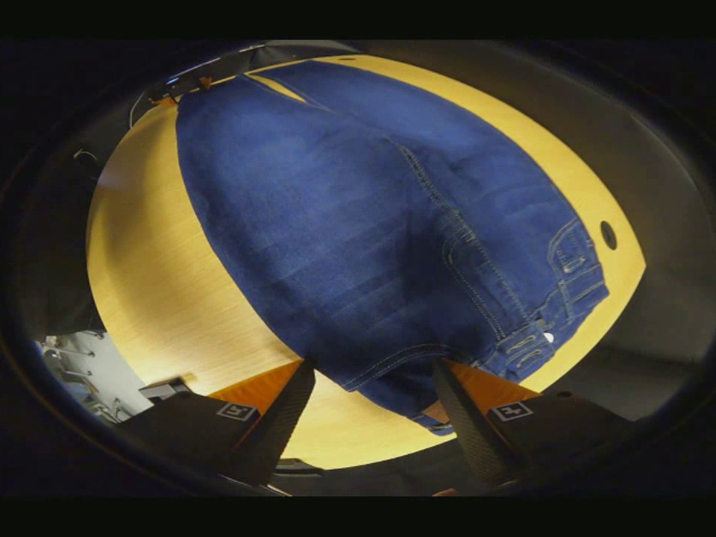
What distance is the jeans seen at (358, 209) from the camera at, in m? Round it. 0.16 metres.
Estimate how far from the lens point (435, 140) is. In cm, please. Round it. 18 centimetres.
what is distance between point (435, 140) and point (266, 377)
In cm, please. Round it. 24 centimetres.
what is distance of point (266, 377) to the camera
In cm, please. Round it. 11 centimetres.
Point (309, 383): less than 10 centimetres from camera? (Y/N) N.
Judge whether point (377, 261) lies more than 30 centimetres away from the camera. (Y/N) N.
